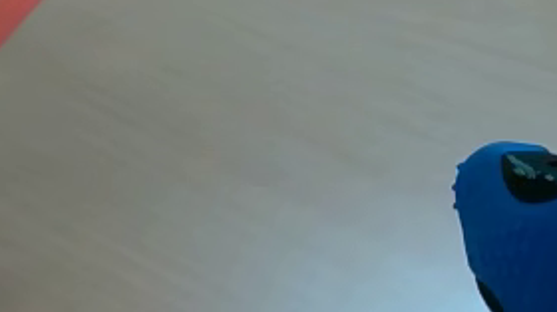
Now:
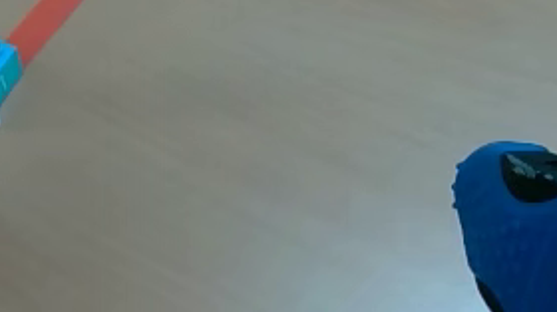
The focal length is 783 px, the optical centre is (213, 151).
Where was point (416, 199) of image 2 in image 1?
[414, 193]
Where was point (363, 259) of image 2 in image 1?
[358, 255]
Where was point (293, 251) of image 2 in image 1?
[285, 246]
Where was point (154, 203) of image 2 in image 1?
[138, 193]
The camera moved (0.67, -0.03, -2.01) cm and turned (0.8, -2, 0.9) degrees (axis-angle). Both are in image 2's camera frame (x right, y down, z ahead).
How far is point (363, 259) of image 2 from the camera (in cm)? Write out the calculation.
Match in image 1: (358, 255)
Lens distortion: small
Without the rotation = (358, 255) rotated by (-0.8, 2, -0.9) degrees = (388, 264)
Disparity in x = 388 − 363 = 25 px
Pixels from centre = 388 − 213 = 175 px
Depth = (focal length × move right − pixels from centre × move ahead) / disparity = (783 × 0.67 − 175 × (-2.01)) / 25 = (524.61 − (-351.75)) / 25 = 876.36 / 25 = 35.1 cm
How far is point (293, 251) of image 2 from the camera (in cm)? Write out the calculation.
Match in image 1: (285, 246)
Lens distortion: small
Without the rotation = (285, 246) rotated by (-0.8, 2, -0.9) degrees = (314, 256)
Disparity in x = 314 − 293 = 21 px
Pixels from centre = 314 − 213 = 101 px
Depth = (focal length × move right − pixels from centre × move ahead) / disparity = (783 × 0.67 − 101 × (-2.01)) / 21 = (524.61 − (-203.01)) / 21 = 727.62 / 21 = 34.6 cm
